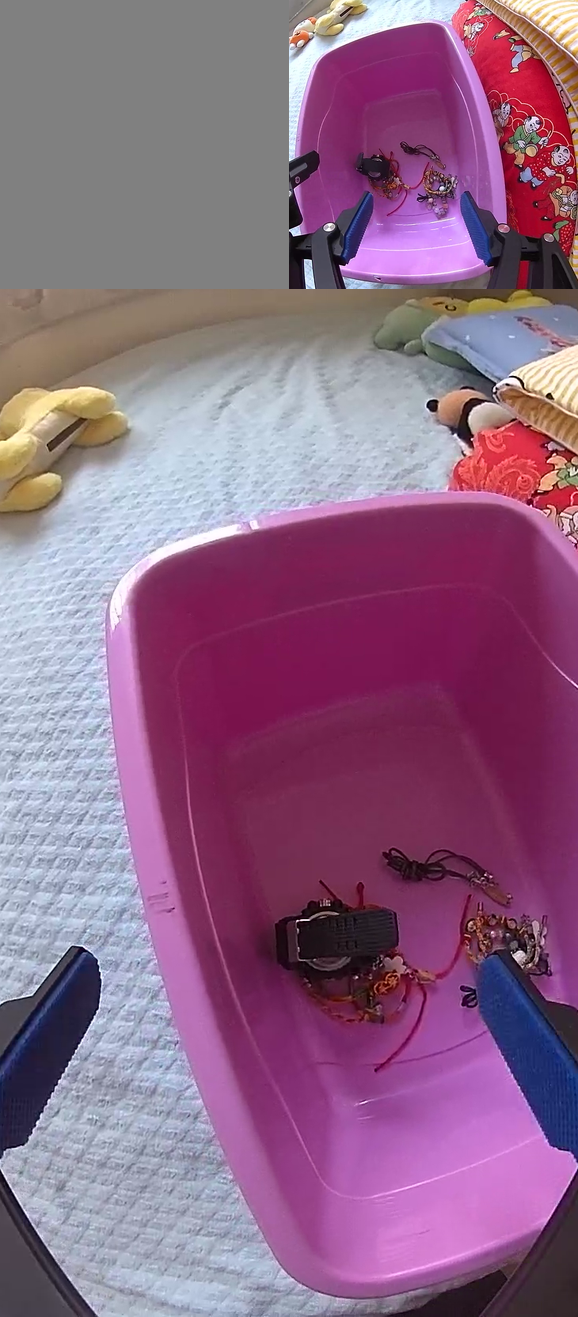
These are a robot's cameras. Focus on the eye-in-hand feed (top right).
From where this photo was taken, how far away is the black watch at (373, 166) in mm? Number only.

301

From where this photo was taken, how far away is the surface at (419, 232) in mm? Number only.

298

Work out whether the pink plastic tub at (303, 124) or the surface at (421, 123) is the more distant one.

surface at (421, 123)

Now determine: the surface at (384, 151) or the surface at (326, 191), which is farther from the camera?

surface at (384, 151)

